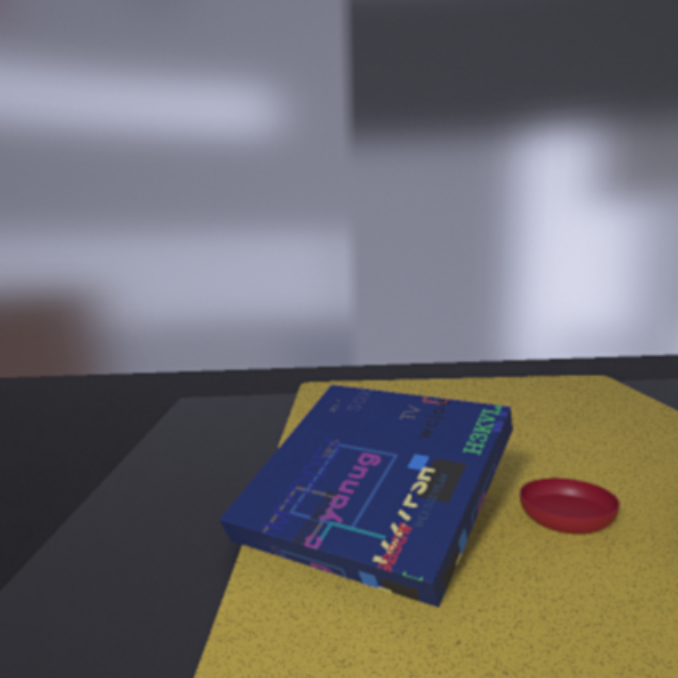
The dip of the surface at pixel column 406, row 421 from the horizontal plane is 24°.
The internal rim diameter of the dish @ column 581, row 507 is 6 centimeters.
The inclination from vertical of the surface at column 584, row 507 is 89°.
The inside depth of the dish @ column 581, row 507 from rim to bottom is 1 centimeter.
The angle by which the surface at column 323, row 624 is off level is 0°.
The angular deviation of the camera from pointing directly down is 81°.
